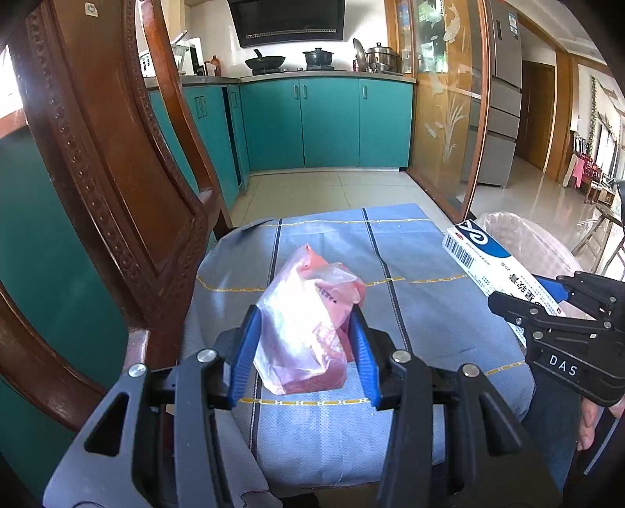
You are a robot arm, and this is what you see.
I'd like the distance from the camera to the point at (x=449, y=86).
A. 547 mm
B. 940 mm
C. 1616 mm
B. 940 mm
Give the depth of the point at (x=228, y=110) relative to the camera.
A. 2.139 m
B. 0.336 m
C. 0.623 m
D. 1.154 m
D. 1.154 m
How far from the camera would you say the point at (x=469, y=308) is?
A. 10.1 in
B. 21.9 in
A. 10.1 in
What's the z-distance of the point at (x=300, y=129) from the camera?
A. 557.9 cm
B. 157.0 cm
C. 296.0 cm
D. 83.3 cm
B. 157.0 cm
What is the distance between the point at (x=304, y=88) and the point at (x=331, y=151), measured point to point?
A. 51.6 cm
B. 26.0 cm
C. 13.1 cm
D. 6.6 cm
A. 51.6 cm
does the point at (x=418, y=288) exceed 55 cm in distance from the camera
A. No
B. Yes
A. No
